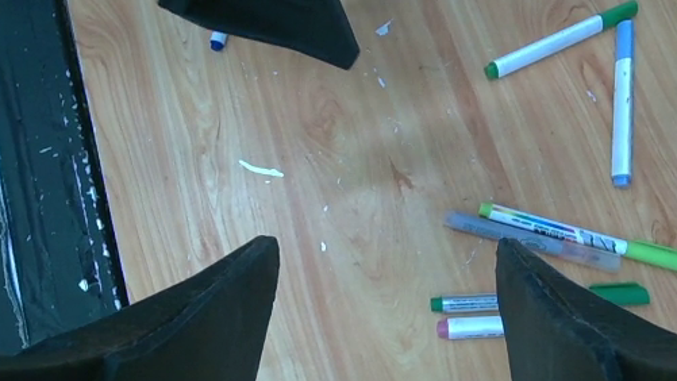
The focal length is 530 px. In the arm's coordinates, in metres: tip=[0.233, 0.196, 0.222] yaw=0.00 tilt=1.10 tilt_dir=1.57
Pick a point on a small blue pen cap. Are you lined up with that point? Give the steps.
Small blue pen cap: pixel (626, 27)
Going straight down, the gripper lands at: (396, 283)
Gap right in the picture ~ 0.165 m
Gap up in the picture ~ 0.183 m
Picture right, in the arm's axes = (cos(yaw), sin(yaw)) = (cos(0.00), sin(0.00)) = (1.000, 0.000)
Picture up, in the arm's axes = (-sin(yaw), cos(yaw)) = (0.000, 1.000)
Move = gap right * picture right + gap up * picture up = 0.165 * (1.000, 0.000) + 0.183 * (0.000, 1.000) = (0.165, 0.183) m
New position = tip + move = (0.233, 0.196) + (0.165, 0.183) = (0.398, 0.379) m
Length of the move = sqrt(0.165**2 + 0.183**2) = 0.246 m
Lined up (within 0.02 m)? 0.246 >= 0.02, so no
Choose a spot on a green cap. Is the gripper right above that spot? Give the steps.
Green cap: pixel (630, 293)
Going straight down, the gripper lands at: (396, 283)
Gap right in the picture ~ 0.151 m
Gap up in the picture ~ -0.007 m
Picture right, in the arm's axes = (cos(yaw), sin(yaw)) = (cos(0.00), sin(0.00)) = (1.000, 0.000)
Picture up, in the arm's axes = (-sin(yaw), cos(yaw)) = (0.000, 1.000)
Move = gap right * picture right + gap up * picture up = 0.151 * (1.000, 0.000) + (-0.007) * (0.000, 1.000) = (0.151, -0.007) m
New position = tip + move = (0.233, 0.196) + (0.151, -0.007) = (0.384, 0.189) m
Length of the move = sqrt(0.151**2 + (-0.007)**2) = 0.151 m
Lined up (within 0.02 m)? 0.151 >= 0.02, so no
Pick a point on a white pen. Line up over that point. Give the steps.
White pen: pixel (623, 74)
Going straight down, the gripper lands at: (396, 283)
Gap right in the picture ~ 0.160 m
Gap up in the picture ~ 0.145 m
Picture right, in the arm's axes = (cos(yaw), sin(yaw)) = (cos(0.00), sin(0.00)) = (1.000, 0.000)
Picture up, in the arm's axes = (-sin(yaw), cos(yaw)) = (0.000, 1.000)
Move = gap right * picture right + gap up * picture up = 0.160 * (1.000, 0.000) + 0.145 * (0.000, 1.000) = (0.160, 0.145) m
New position = tip + move = (0.233, 0.196) + (0.160, 0.145) = (0.393, 0.341) m
Length of the move = sqrt(0.160**2 + 0.145**2) = 0.216 m
Already lined up (within 0.02 m)? 0.216 >= 0.02, so no
